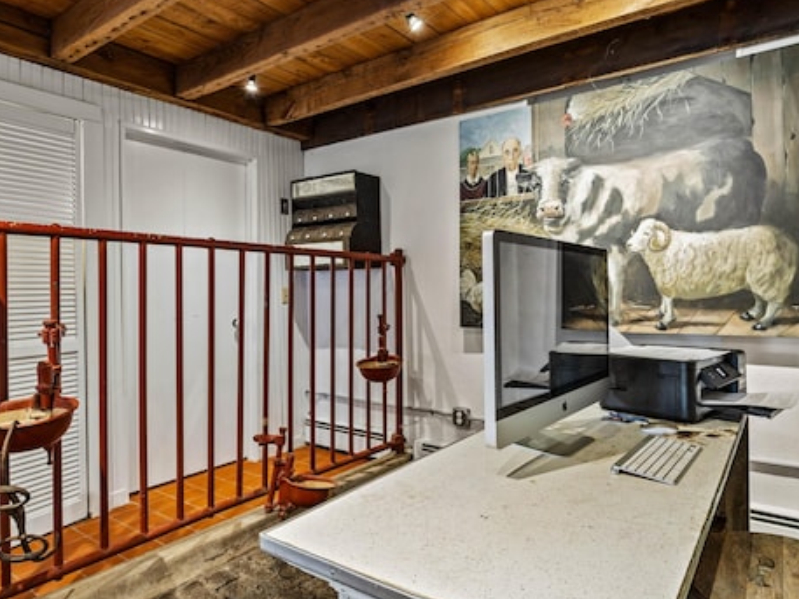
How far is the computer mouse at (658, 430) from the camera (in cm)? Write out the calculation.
Edge pixels: (641, 430), (676, 430)
Real size ≈ 10.9 cm
Apparent size = 676 - 641 = 35 px
Focal length ≈ 510 px
Depth = focal length * real size / apparent size = 510 * 10.9 / 35 = 158.8 cm
